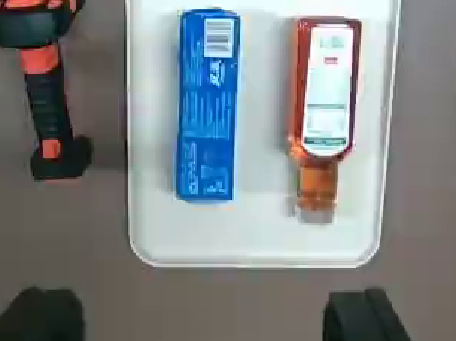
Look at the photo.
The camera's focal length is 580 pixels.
In image coordinates, is the barcode scanner at <33, 12> located right or left of the blue Oreo pack at <209, 52>?
Left.
For grasp planning: is the width of the blue Oreo pack at <209, 52> less than 0.02 metres?
Nope.
